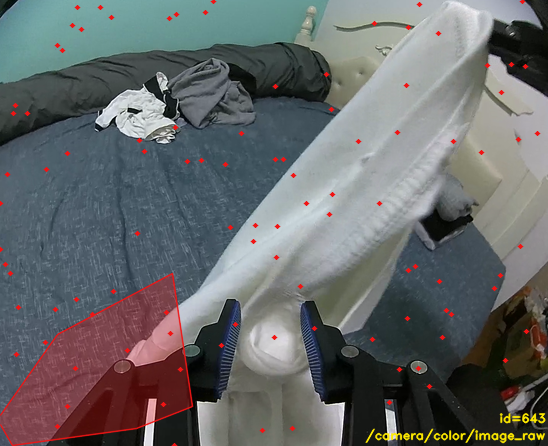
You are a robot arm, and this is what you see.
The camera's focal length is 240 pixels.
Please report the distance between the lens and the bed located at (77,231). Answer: I'd estimate 0.284m.
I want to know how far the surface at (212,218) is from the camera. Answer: Estimated at 0.386m.
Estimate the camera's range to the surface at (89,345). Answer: It's roughly 0.186m from the lens.
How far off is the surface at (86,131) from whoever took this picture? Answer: Approximately 0.485m.
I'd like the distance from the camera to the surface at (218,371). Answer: About 0.063m from the camera.
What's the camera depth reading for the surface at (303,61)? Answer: Estimated at 0.863m.
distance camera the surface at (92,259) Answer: It's roughly 0.265m from the lens.
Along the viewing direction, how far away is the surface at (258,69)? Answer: The surface at (258,69) sits about 0.824m away.
